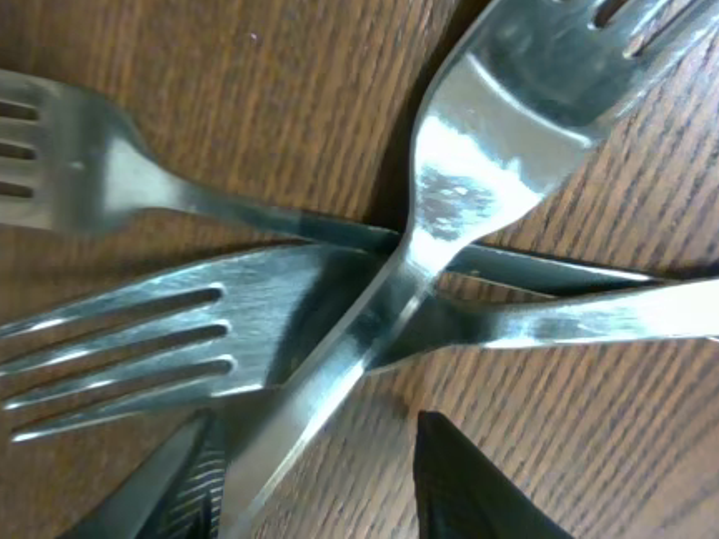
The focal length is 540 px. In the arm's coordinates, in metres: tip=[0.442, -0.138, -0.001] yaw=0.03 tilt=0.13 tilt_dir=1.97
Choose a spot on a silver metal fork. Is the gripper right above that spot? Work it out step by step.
Silver metal fork: at (268, 296)
Where the gripper would land: (313, 422)
Error right in the picture ≈ -0.008 m
Error up in the picture ≈ 0.023 m
Picture right, in the arm's axes = (cos(yaw), sin(yaw)) = (cos(0.03), sin(0.03)) = (1.000, 0.030)
Picture up, in the arm's axes = (-sin(yaw), cos(yaw)) = (-0.030, 1.000)
Move = error right · picture right + error up · picture up = -0.008 · (1.000, 0.030) + 0.023 · (-0.030, 1.000) = (-0.009, 0.023) m
New position = tip + move = (0.442, -0.138) + (-0.009, 0.023) = (0.433, -0.115) m
Length of the move = √((-0.009)² + 0.023²) = 0.025 m
Lined up (within 0.02 m)? 0.025 ≥ 0.02, so no
